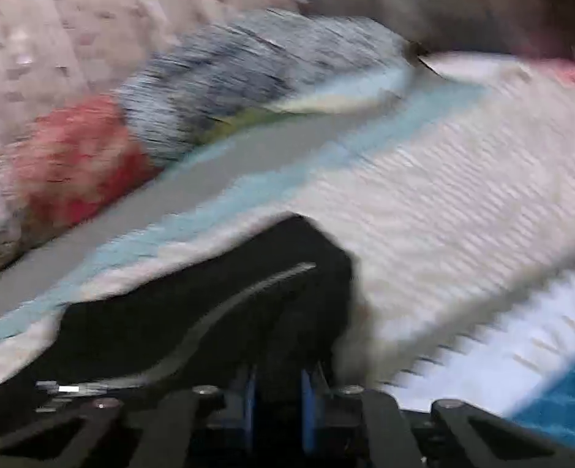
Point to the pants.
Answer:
(176,311)

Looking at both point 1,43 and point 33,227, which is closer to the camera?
point 33,227

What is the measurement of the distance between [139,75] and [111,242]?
421mm

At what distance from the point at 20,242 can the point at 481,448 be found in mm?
791

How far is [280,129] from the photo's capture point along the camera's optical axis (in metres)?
0.668

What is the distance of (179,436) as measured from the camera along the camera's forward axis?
73 mm

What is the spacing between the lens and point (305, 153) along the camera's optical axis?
0.506 m

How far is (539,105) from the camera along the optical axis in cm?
36.5

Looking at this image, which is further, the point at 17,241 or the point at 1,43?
the point at 1,43

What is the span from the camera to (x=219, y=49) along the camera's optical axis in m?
0.819

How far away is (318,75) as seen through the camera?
2.423ft

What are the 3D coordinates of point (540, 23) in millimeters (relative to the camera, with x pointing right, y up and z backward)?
(365, 309, -541)

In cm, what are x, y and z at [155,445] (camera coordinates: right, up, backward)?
(-2.2, -3.5, -6.9)

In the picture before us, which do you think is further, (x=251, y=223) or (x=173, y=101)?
(x=173, y=101)

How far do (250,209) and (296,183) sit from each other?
0.049 metres

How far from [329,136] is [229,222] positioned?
0.617ft

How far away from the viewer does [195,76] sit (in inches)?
30.65

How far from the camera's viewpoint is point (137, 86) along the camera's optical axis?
77.5 centimetres
